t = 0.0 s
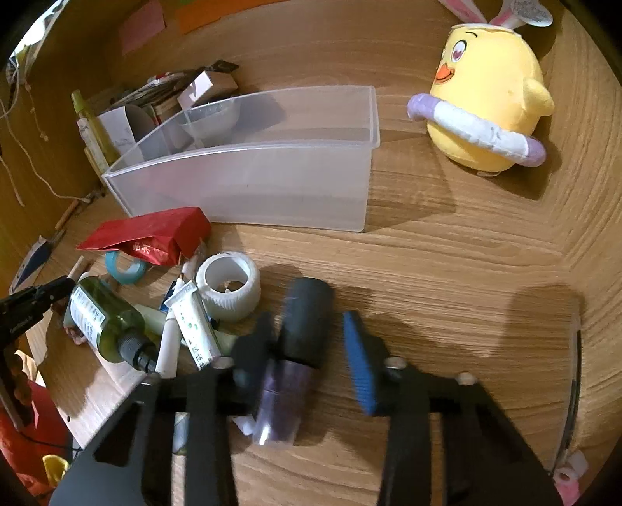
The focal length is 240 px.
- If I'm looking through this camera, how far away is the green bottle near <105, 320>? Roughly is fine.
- The camera is 10 cm from the green bottle near <105, 320>.
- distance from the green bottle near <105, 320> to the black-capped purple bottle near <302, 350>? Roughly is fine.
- I get 11 cm.
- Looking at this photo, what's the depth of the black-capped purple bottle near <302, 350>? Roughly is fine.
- Its depth is about 11 cm.
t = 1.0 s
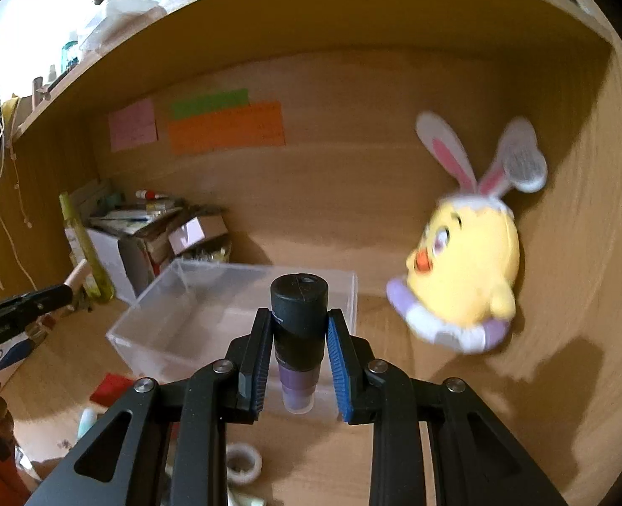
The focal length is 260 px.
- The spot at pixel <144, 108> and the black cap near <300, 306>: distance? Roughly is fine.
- Estimated: 47 cm.
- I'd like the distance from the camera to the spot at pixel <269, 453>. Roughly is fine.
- 18 cm.
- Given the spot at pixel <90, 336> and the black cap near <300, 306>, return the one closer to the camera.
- Pretty sure it's the black cap near <300, 306>.
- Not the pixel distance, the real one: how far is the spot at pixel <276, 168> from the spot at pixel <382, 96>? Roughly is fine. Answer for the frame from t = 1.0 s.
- 18 cm
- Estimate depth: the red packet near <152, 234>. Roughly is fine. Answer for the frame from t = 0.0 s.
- Roughly 15 cm.
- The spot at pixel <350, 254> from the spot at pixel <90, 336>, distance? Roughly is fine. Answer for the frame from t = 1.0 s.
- About 46 cm apart.
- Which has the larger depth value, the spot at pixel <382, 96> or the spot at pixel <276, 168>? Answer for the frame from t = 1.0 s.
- It's the spot at pixel <276, 168>.
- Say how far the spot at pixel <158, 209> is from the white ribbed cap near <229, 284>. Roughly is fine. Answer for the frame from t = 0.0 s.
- ~12 cm
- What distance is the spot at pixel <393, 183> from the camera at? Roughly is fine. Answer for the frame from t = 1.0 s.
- Roughly 34 cm.
